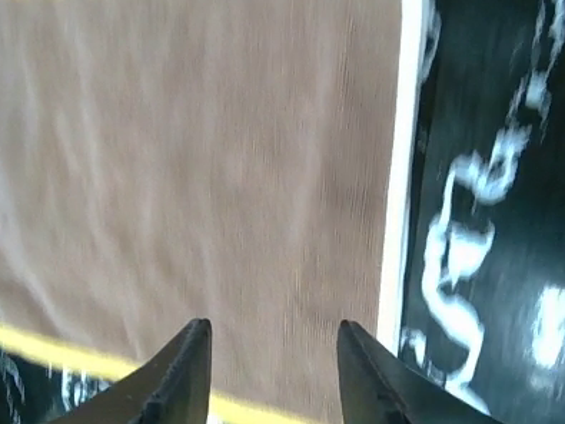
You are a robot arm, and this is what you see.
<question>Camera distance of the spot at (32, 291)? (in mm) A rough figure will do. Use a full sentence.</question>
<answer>The spot at (32, 291) sits 315 millimeters from the camera.</answer>
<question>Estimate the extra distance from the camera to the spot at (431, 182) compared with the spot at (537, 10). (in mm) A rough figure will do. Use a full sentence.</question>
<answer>The difference in camera distance, the spot at (431, 182) minus the spot at (537, 10), is 28 millimeters.</answer>
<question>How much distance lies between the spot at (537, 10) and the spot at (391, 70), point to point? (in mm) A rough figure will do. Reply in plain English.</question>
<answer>Straight-line distance, the spot at (537, 10) to the spot at (391, 70): 47 millimeters.</answer>
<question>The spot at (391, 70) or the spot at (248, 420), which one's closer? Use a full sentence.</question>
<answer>Comparing the spot at (248, 420) and the spot at (391, 70), the smaller distance from the camera belongs to the spot at (391, 70).</answer>
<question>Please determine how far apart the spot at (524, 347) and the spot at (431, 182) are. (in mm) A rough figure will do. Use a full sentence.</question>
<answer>Going straight from the spot at (524, 347) to the spot at (431, 182) covers 70 millimeters.</answer>
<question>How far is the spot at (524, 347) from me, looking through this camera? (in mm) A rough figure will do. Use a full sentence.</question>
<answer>The spot at (524, 347) lies at roughly 203 millimeters from the camera.</answer>
